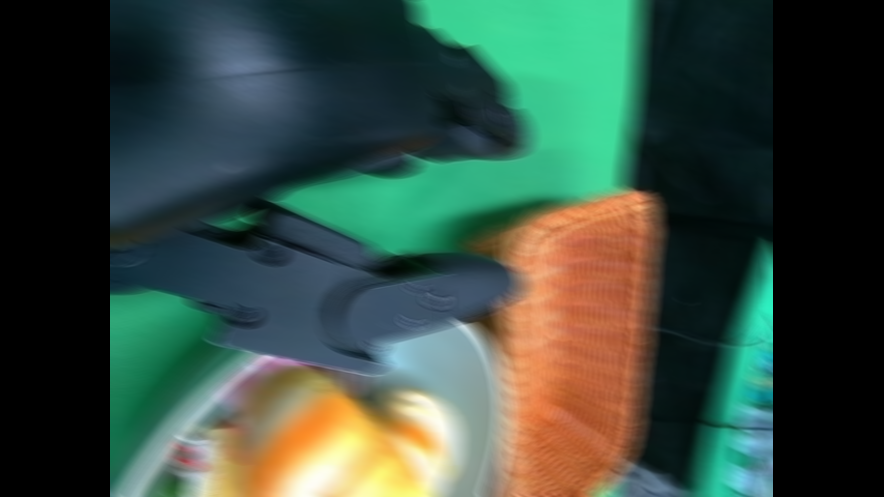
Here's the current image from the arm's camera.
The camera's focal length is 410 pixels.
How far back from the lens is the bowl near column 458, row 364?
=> 10.7 inches
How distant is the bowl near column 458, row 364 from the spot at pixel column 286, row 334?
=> 7.1 inches
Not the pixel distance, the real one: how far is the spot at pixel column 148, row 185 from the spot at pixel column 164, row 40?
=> 0.9 inches
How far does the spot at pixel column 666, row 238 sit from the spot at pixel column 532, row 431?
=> 21.8 inches
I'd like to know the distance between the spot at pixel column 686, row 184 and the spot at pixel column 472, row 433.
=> 27.4 inches
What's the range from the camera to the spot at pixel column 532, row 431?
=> 16.9 inches
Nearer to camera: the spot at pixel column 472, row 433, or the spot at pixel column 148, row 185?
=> the spot at pixel column 148, row 185
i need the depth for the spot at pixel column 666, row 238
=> 31.8 inches
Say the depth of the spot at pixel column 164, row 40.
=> 2.4 inches
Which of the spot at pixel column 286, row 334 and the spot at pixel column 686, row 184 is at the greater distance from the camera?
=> the spot at pixel column 686, row 184
